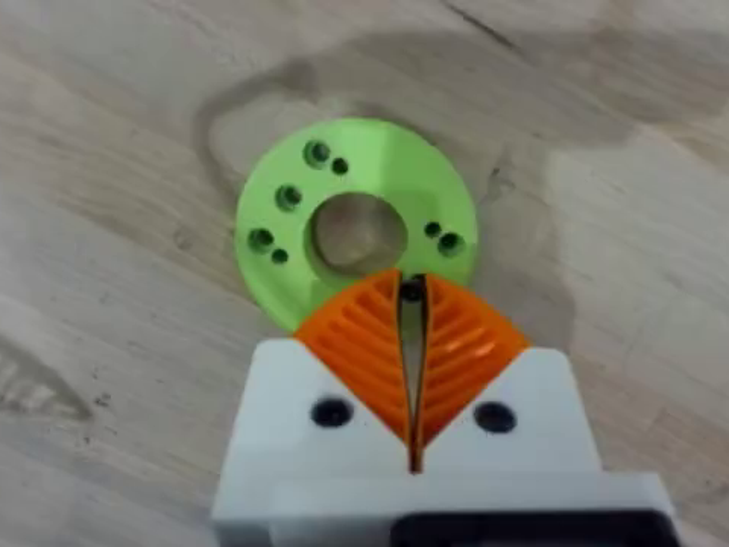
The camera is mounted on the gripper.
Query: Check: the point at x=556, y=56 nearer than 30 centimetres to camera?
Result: yes
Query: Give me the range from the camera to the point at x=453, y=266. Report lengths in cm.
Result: 20.7 centimetres
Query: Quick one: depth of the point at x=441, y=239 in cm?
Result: 20.5 centimetres
